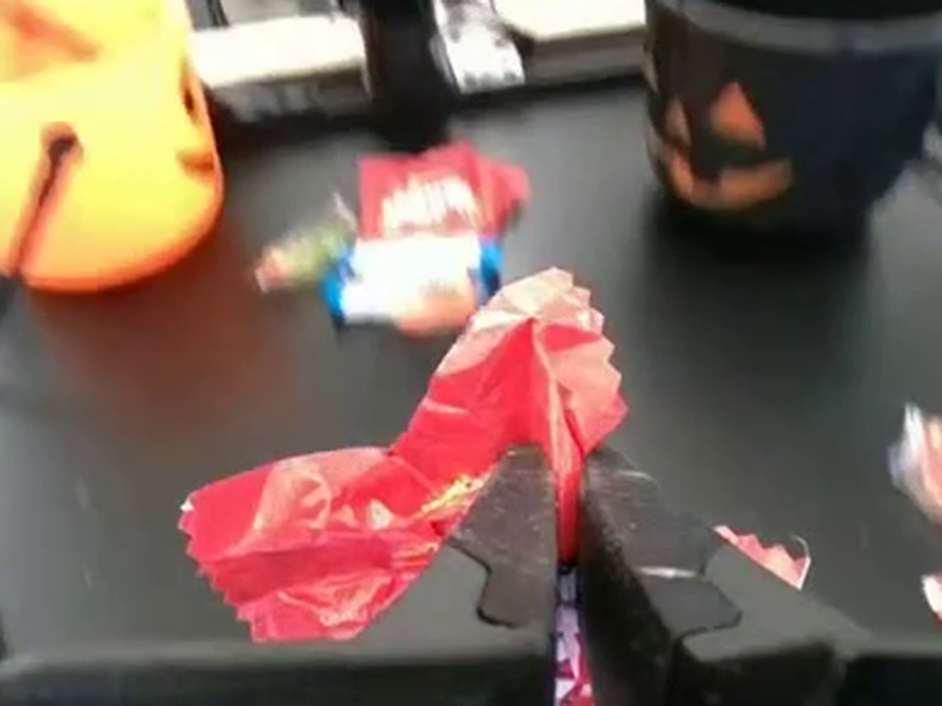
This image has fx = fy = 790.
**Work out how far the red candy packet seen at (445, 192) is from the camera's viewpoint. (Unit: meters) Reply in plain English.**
The red candy packet seen at (445, 192) appears at a camera distance of 0.477 meters.

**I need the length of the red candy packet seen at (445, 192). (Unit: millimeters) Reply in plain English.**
In the real world, the longest dimension of the red candy packet seen at (445, 192) is about 106 millimeters.

